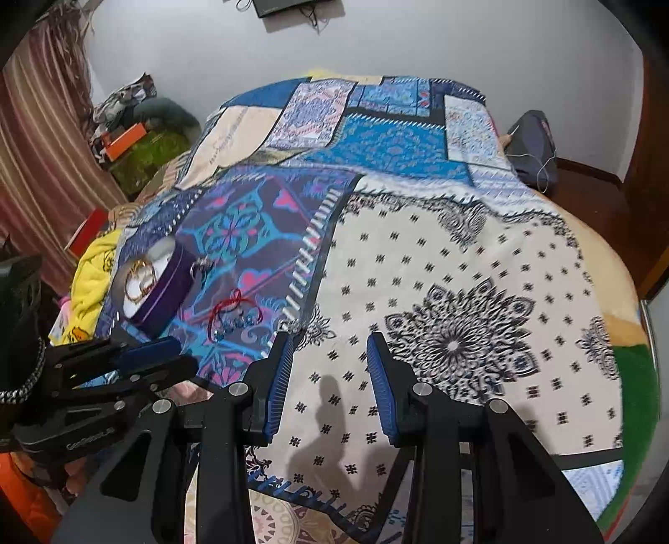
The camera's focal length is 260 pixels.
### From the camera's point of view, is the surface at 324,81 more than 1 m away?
nope

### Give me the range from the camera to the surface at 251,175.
30.0 cm

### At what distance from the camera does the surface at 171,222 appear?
29.0 cm

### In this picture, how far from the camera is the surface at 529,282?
12.2 cm

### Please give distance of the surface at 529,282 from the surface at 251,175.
31.0 cm

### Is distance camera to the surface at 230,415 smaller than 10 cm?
yep

